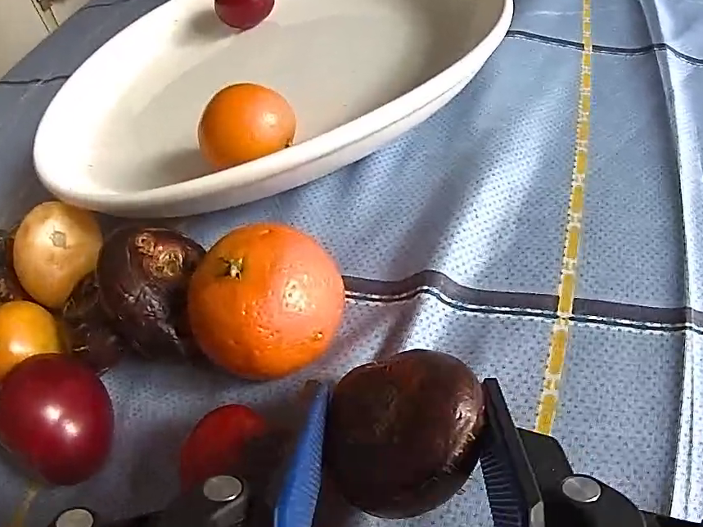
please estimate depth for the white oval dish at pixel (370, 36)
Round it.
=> Roughly 26 centimeters from the viewpoint.
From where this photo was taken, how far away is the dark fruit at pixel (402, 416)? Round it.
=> Looks like 10 centimeters.
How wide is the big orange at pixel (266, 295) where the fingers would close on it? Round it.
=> Around 4 centimeters across.
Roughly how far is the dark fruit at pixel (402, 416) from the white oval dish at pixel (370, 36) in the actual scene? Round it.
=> Around 23 centimeters, point to point.
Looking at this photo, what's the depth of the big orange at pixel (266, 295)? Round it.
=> 12 centimeters or so.
